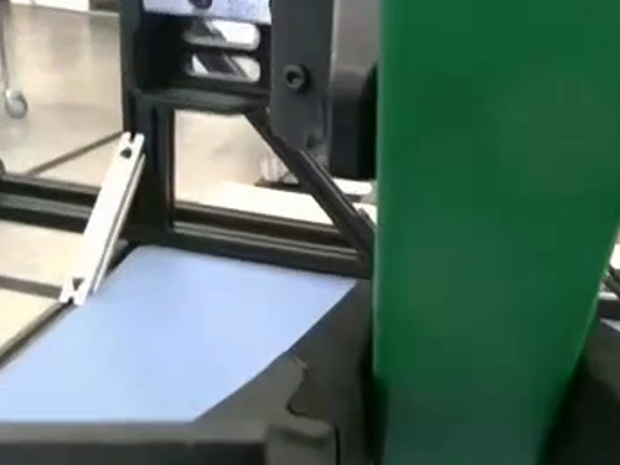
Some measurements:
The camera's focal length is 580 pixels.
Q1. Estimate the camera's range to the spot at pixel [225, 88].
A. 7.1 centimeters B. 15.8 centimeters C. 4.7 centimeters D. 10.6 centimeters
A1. B. 15.8 centimeters

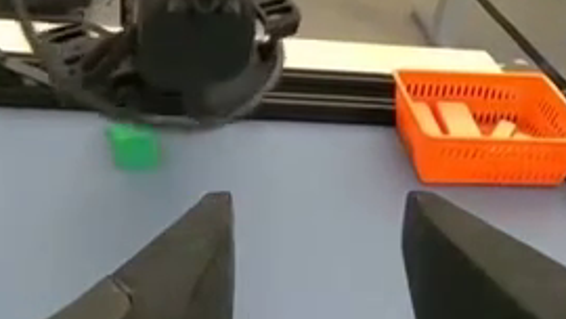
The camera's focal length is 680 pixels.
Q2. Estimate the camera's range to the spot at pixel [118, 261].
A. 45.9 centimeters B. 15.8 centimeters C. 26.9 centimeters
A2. A. 45.9 centimeters

